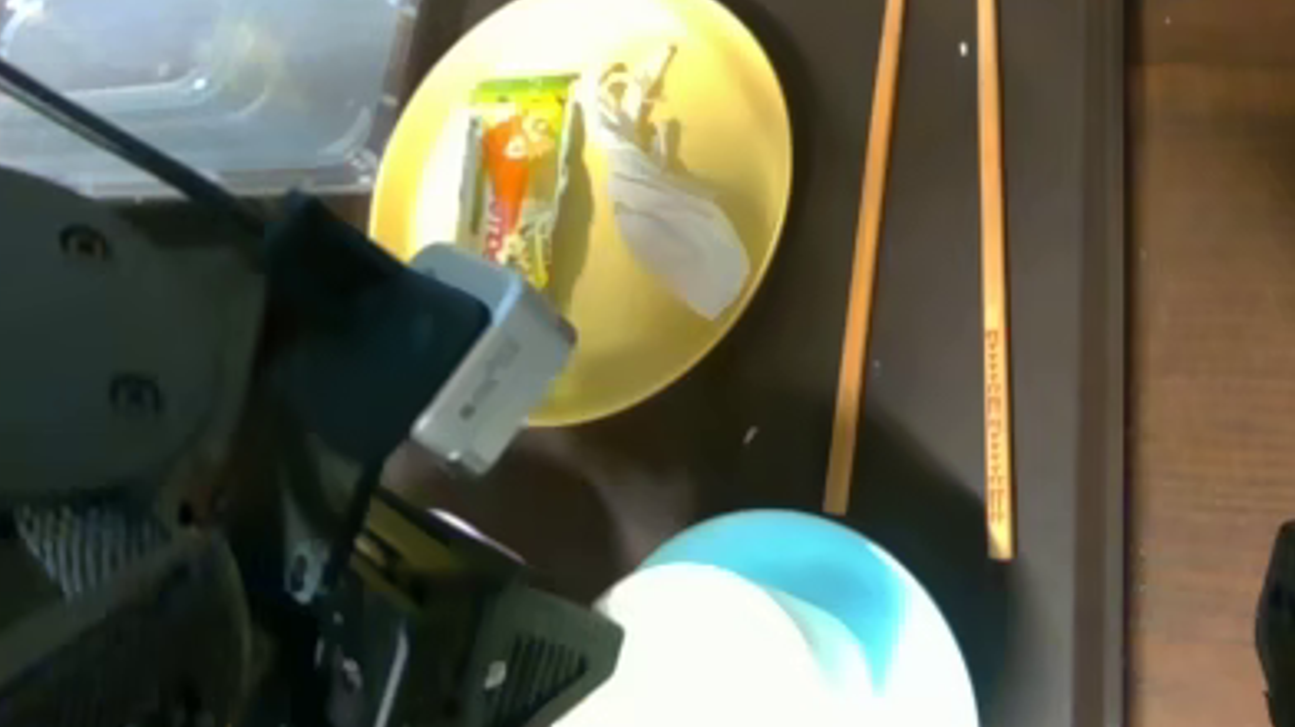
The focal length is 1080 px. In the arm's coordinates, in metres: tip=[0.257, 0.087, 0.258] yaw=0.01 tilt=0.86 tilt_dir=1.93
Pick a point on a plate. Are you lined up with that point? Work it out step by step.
Plate: pixel (596, 21)
Going straight down, the gripper lands at: (1056, 630)
Error right in the image ≈ -0.160 m
Error up in the image ≈ 0.237 m
Image right, in the arm's axes = (cos(yaw), sin(yaw)) = (cos(0.01), sin(0.01)) = (1.000, 0.010)
Image up, in the arm's axes = (-sin(yaw), cos(yaw)) = (-0.010, 1.000)
Move = error right × image right + error up × image up = -0.160 × (1.000, 0.010) + 0.237 × (-0.010, 1.000) = (-0.162, 0.235) m
Target = tip + move = (0.257, 0.087) + (-0.162, 0.235) = (0.095, 0.322) m
Distance to move = √((-0.162)² + 0.235²) = 0.285 m
Lined up (within 0.02 m)? 0.285 ≥ 0.02, so no
